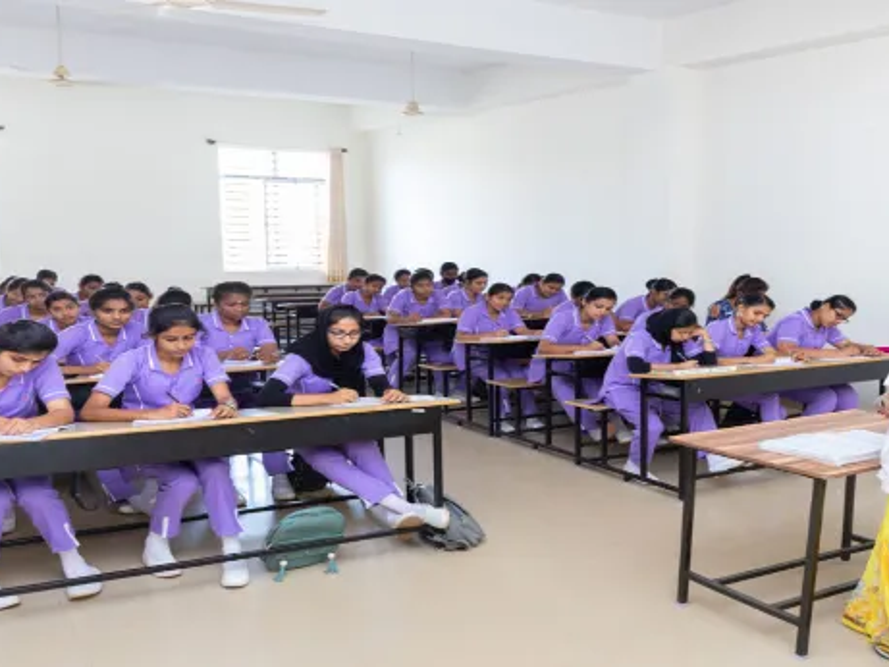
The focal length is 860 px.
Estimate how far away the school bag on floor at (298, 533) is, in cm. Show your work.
Edge pixels: (266, 544), (345, 527)
Physical span ≈ 31.5 cm
Span in the image = √((345 - 266)² + (544 - 527)²) = 81 px
Depth = focal length × physical span / span in the image = 860 × 31.5 / 81 = 334.4 cm
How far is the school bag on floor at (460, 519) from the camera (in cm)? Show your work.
Edge pixels: (414, 499), (484, 532)
Physical span ≈ 31.6 cm
Span in the image = √((484 - 414)² + (532 - 499)²) = 77 px
Depth = focal length × physical span / span in the image = 860 × 31.6 / 77 = 352.9 cm
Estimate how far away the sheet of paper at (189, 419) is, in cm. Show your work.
Edge pixels: (132, 425), (210, 413)
Physical span ≈ 27.4 cm
Span in the image = √((210 - 132)² + (425 - 413)²) = 79 px
Depth = focal length × physical span / span in the image = 860 × 27.4 / 79 = 298.3 cm
